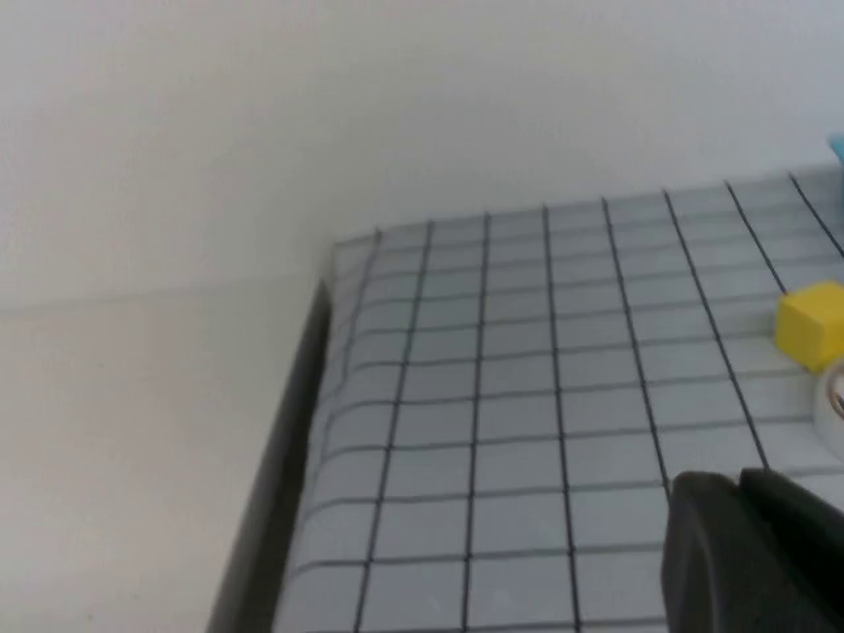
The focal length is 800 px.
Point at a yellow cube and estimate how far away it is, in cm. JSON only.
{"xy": [810, 313], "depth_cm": 45.6}
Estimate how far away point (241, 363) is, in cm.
67.8
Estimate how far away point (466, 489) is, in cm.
43.7
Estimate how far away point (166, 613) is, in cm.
45.6
